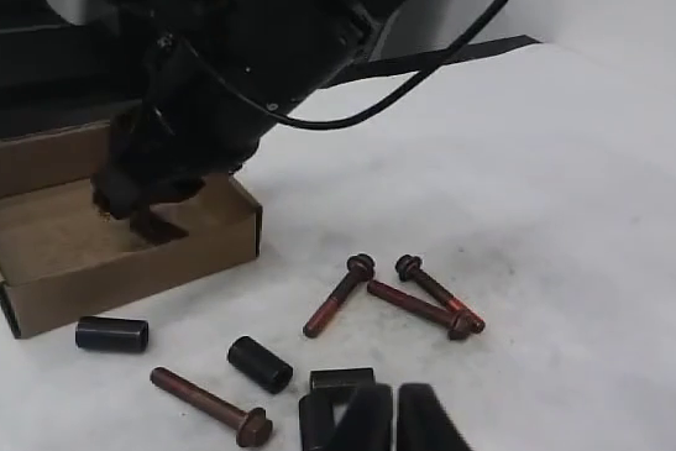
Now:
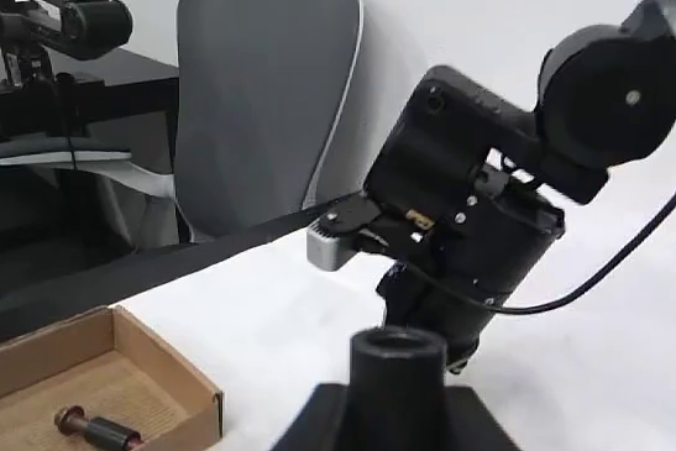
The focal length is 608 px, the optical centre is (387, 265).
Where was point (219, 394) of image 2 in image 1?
[258, 208]
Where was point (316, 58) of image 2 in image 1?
out of view
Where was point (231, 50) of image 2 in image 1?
out of view
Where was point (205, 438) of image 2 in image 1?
[242, 253]
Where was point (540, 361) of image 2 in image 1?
[604, 237]
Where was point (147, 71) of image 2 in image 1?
out of view
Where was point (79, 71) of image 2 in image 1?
out of view
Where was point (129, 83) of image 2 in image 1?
out of view
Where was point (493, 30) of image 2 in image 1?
out of view
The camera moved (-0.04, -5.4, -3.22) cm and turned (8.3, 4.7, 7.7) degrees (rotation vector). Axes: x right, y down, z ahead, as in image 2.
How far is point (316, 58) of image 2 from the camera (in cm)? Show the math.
Match in image 1: out of view, so can't triangulate
Depth by eye ≈ 95.5 cm
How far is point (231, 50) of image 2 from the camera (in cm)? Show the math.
Match in image 1: out of view, so can't triangulate
Depth by eye ≈ 108.3 cm
